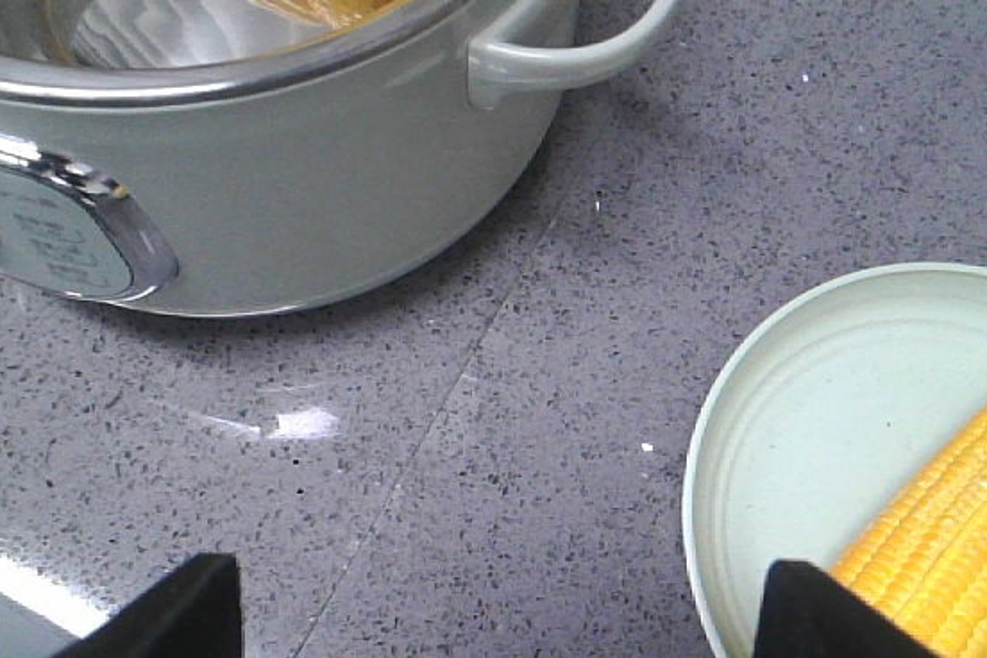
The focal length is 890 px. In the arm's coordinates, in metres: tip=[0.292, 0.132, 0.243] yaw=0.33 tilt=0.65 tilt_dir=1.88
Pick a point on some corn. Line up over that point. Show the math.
Corn: pixel (970, 544)
Where the gripper would land: (481, 646)
Gap right in the picture ≈ 0.146 m
Gap up in the picture ≈ 0.032 m
Picture right, in the arm's axes = (cos(yaw), sin(yaw)) = (cos(0.33), sin(0.33)) = (0.946, 0.324)
Picture up, in the arm's axes = (-sin(yaw), cos(yaw)) = (-0.324, 0.946)
Move = gap right · picture right + gap up · picture up = 0.146 · (0.946, 0.324) + 0.032 · (-0.324, 0.946) = (0.128, 0.078) m
Target = tip + move = (0.292, 0.132) + (0.128, 0.078) = (0.420, 0.210) m
Length of the move = √(0.128² + 0.078²) = 0.150 m
Already lined up (within 0.02 m)? 0.150 ≥ 0.02, so no
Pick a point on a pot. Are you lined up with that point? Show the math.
Pot: pixel (160, 156)
Where the gripper would land: (481, 646)
Gap right in the picture ≈ -0.081 m
Gap up in the picture ≈ 0.110 m
Picture right, in the arm's axes = (cos(yaw), sin(yaw)) = (cos(0.33), sin(0.33)) = (0.946, 0.324)
Picture up, in the arm's axes = (-sin(yaw), cos(yaw)) = (-0.324, 0.946)
Move = gap right · picture right + gap up · picture up = -0.081 · (0.946, 0.324) + 0.110 · (-0.324, 0.946) = (-0.112, 0.078) m
Target = tip + move = (0.292, 0.132) + (-0.112, 0.078) = (0.180, 0.210) m
Length of the move = √((-0.112)² + 0.078²) = 0.136 m
Lined up (within 0.02 m)? 0.136 ≥ 0.02, so no
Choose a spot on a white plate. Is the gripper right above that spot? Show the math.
White plate: pixel (852, 385)
Where the gripper would land: (481, 646)
Gap right in the picture ≈ 0.133 m
Gap up in the picture ≈ 0.094 m
Picture right, in the arm's axes = (cos(yaw), sin(yaw)) = (cos(0.33), sin(0.33)) = (0.946, 0.324)
Picture up, in the arm's axes = (-sin(yaw), cos(yaw)) = (-0.324, 0.946)
Move = gap right · picture right + gap up · picture up = 0.133 · (0.946, 0.324) + 0.094 · (-0.324, 0.946) = (0.095, 0.132) m
Target = tip + move = (0.292, 0.132) + (0.095, 0.132) = (0.387, 0.264) m
Length of the move = √(0.095² + 0.132²) = 0.163 m
Lined up (within 0.02 m)? 0.163 ≥ 0.02, so no
